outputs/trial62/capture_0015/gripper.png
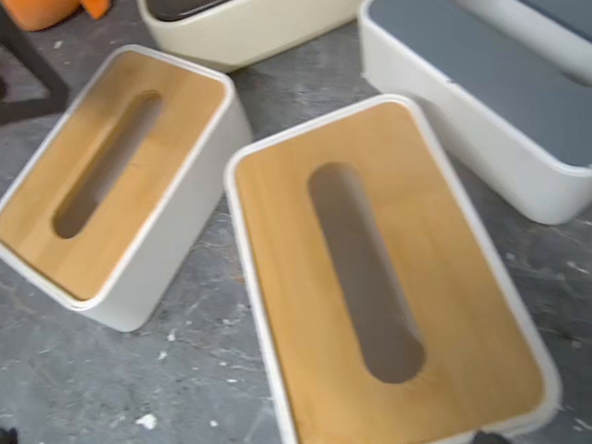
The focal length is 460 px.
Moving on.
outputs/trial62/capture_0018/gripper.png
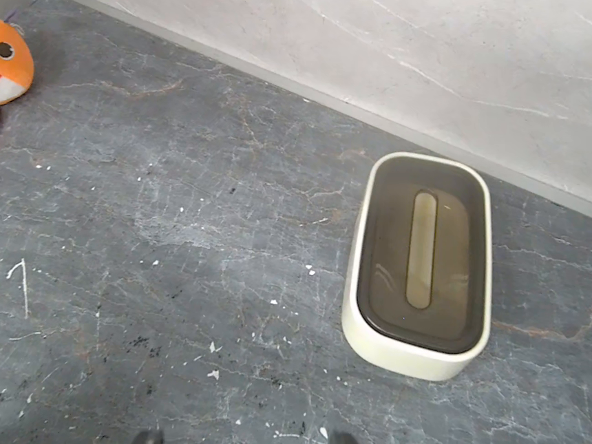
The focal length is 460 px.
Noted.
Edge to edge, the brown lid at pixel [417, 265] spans 0.11 metres.
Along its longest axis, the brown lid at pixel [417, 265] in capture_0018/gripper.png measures 0.18 metres.
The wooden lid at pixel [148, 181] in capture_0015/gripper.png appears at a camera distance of 0.32 metres.
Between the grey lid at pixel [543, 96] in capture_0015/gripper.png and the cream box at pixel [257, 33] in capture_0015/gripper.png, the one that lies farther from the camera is the cream box.
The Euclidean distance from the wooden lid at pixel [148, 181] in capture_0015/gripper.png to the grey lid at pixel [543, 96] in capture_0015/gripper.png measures 0.24 metres.
